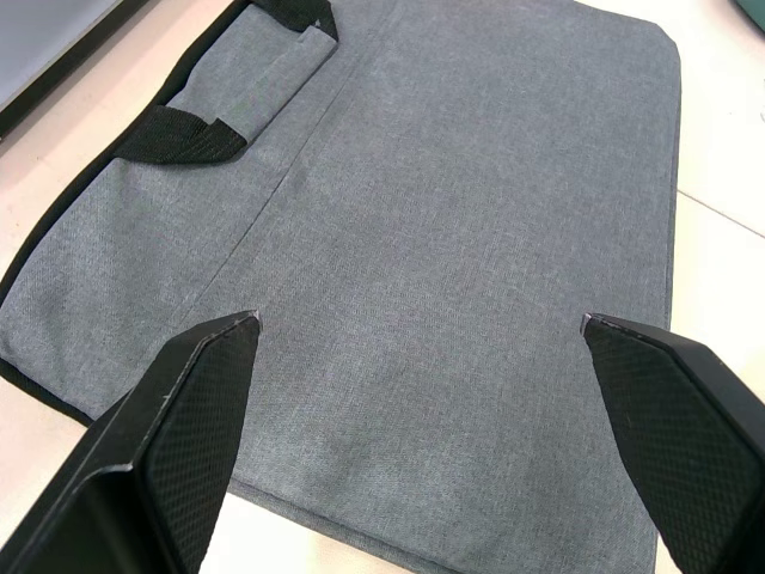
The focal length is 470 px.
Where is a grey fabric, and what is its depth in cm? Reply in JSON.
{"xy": [460, 190], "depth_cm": 23.7}
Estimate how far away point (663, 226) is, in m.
0.242
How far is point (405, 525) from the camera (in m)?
0.167
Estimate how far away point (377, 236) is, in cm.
21.8
